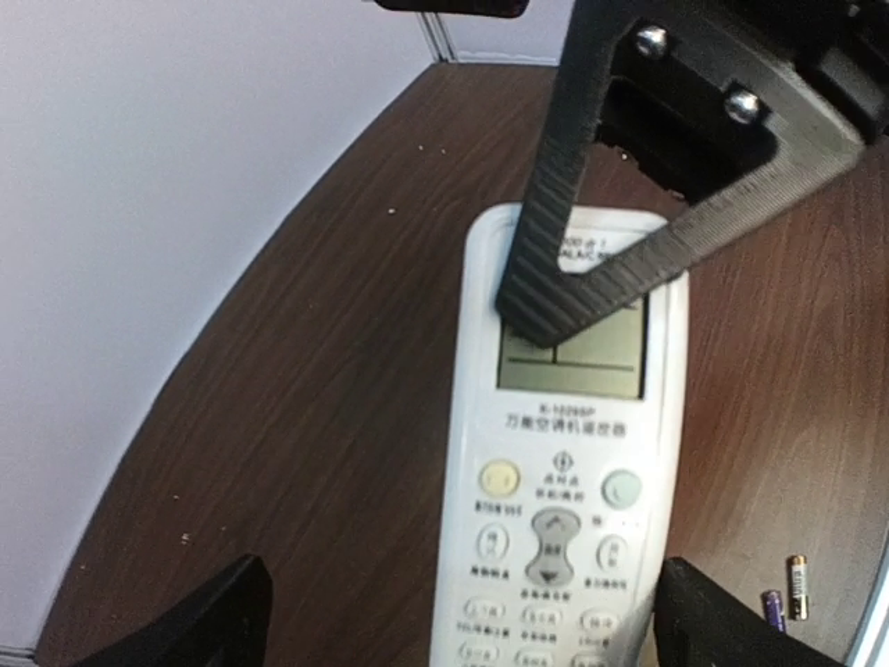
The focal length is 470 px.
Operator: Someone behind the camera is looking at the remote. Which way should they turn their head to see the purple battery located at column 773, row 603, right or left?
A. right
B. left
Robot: A.
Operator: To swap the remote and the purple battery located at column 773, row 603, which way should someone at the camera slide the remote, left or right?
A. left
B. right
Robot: B.
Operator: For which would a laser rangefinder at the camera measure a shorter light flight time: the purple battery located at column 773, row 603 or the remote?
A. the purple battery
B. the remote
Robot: B.
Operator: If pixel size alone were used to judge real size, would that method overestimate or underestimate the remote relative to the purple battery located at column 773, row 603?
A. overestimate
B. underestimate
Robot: A.
